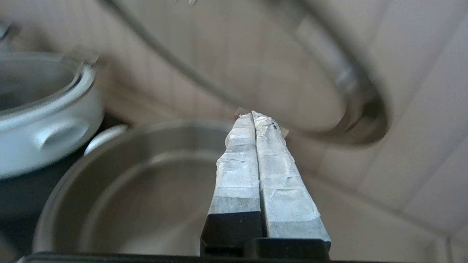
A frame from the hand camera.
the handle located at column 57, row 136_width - 54 mm
